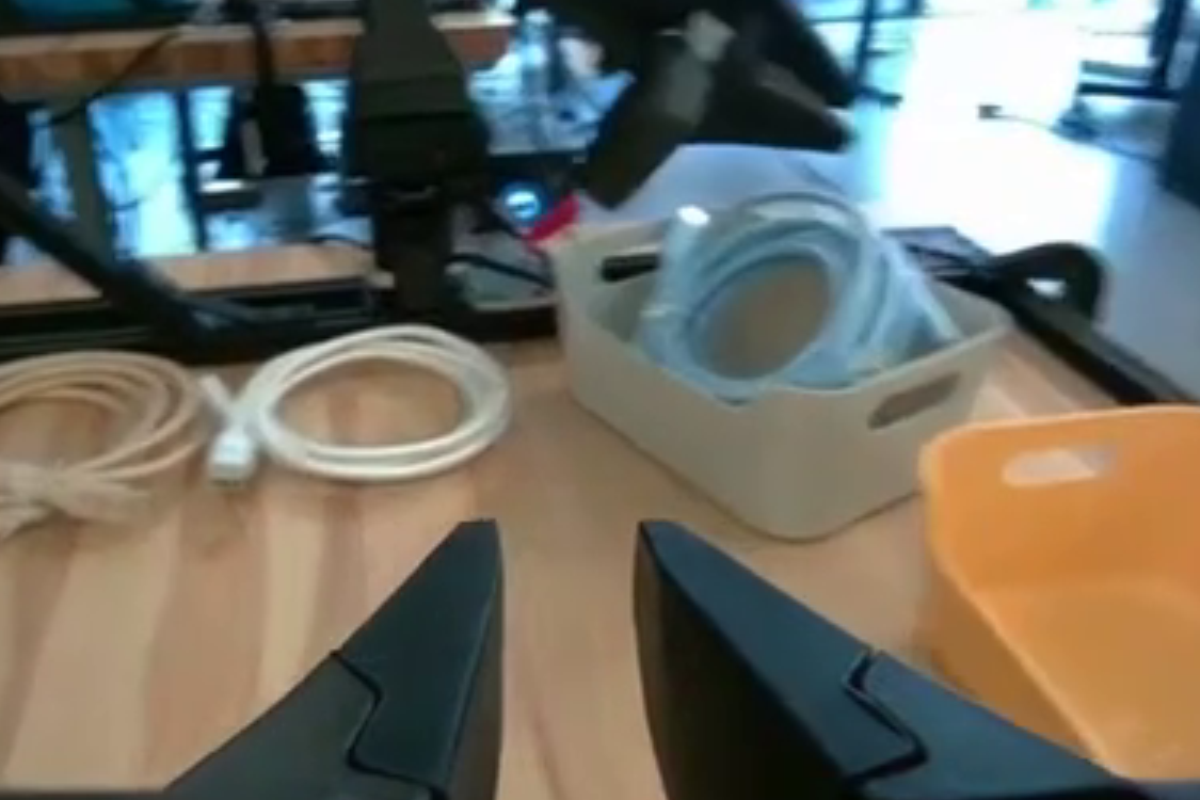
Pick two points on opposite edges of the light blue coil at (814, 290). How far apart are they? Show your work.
Physical size ~ 13.7 cm
Opposite edges: (641, 313), (923, 276)
Size in the image = sqrt((923 - 641)**2 + (313 - 276)**2) = 284 px
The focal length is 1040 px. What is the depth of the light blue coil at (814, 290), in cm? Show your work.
Distance = focal length * physical size / size in the image = 1040 * 13.7 / 284 = 50.2 cm
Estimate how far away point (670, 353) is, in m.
0.541
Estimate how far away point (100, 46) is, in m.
1.537
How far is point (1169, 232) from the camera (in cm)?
293.7
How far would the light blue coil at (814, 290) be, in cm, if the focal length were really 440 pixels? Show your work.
Distance = focal length * physical size / size in the image = 440 * 13.7 / 284 = 21.2 cm
